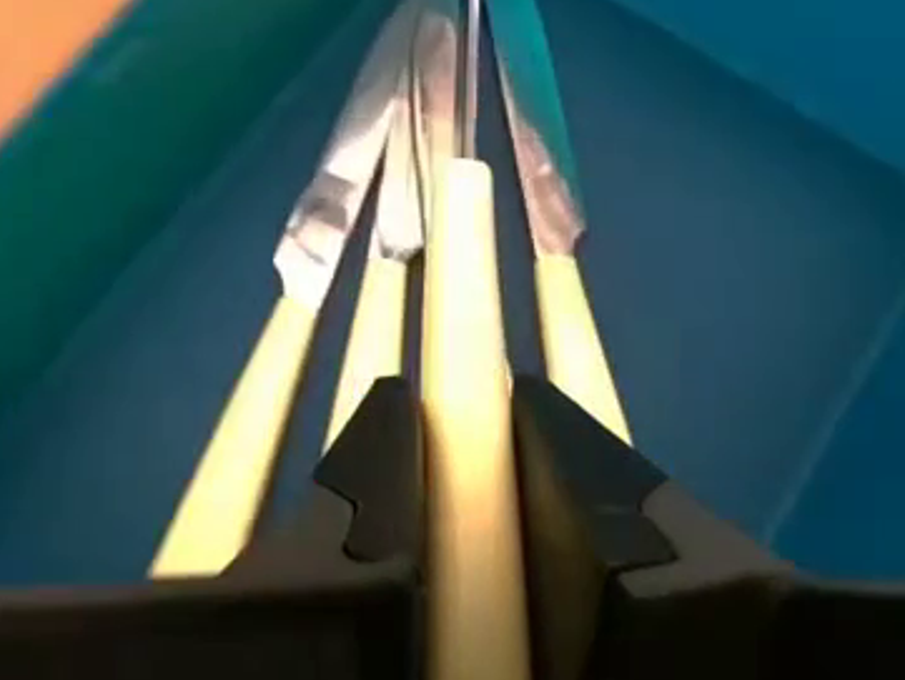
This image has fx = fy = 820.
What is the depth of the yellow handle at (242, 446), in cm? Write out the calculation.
Physical size: about 1.6 cm
Opposite edges: (214, 434), (273, 461)
Size in the image = sqrt((273 - 214)^2 + (461 - 434)^2) = 65 px
Depth = focal length * physical size / size in the image = 820 * 1.6 / 65 = 20.2 cm
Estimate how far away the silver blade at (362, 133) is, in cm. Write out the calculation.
Physical size: about 8.5 cm
Opposite edges: (289, 297), (412, 22)
Size in the image = sqrt((412 - 289)^2 + (297 - 22)^2) = 301 px
Depth = focal length * physical size / size in the image = 820 * 8.5 / 301 = 23.2 cm
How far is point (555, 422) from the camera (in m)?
0.09
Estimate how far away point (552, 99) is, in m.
0.22
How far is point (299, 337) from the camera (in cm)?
20.4
